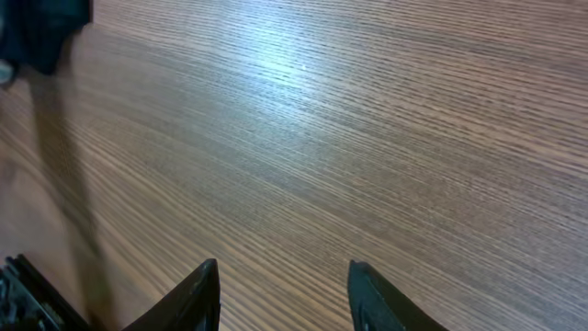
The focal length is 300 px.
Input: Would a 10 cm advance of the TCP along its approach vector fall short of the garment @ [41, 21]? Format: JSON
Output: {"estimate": true}
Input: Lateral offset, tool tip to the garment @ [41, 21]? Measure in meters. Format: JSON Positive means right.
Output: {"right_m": -0.301}
